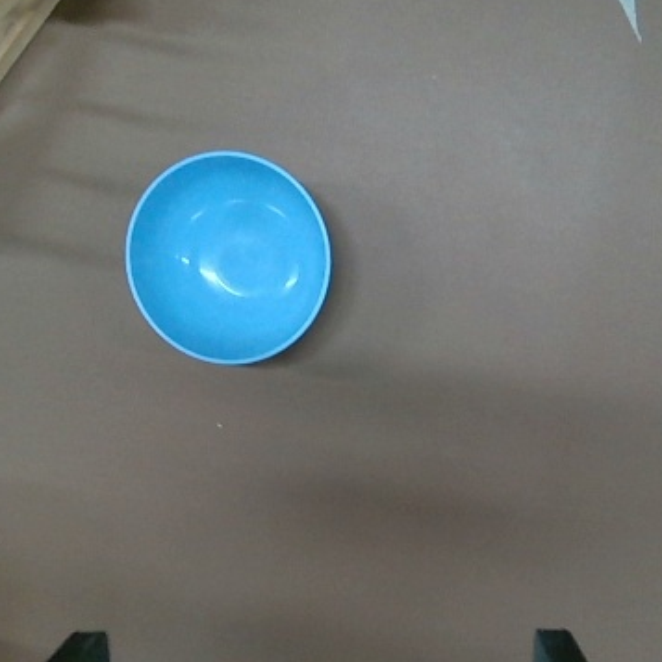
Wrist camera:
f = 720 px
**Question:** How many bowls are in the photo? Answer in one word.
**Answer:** One

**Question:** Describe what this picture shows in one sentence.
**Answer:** An empty blue bowl sits on a plain brownish-grey surface, with two dark gripper tips at the bottom edge and a bit of something wooden in the top left corner.

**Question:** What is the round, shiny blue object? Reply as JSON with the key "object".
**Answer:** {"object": "bowl"}

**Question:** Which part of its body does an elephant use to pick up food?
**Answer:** Its trunk

**Question:** left/right + up/down from the tool axis to the blue bowl at (229, 254)
Give it in meters. Format: JSON Positive means right and down.
**Answer:** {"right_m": -0.087, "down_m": -0.114}

**Question:** Tell me how far into the scene the blue bowl at (229, 254) sits, measured from the camera. Give it in meters. Format: JSON
**Answer:** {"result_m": 0.496}

